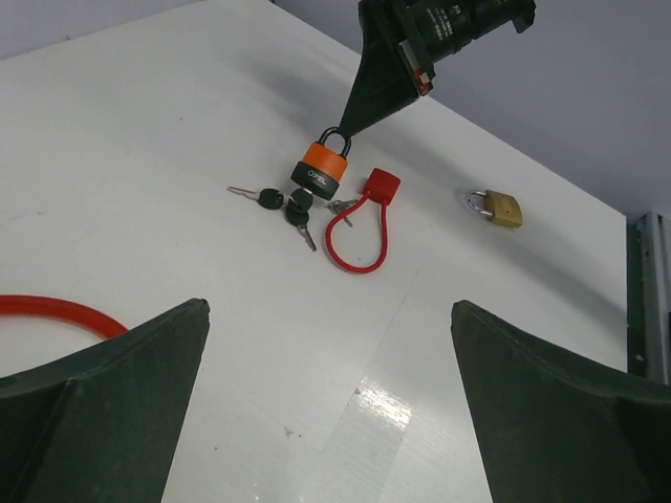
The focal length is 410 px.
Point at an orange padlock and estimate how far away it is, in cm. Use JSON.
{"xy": [318, 173], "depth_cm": 38.6}
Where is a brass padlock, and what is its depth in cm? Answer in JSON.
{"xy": [501, 210], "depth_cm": 48.5}
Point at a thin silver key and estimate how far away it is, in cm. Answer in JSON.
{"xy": [301, 227], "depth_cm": 38.8}
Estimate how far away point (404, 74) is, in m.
0.374
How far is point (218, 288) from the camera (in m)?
0.326
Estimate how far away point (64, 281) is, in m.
0.292
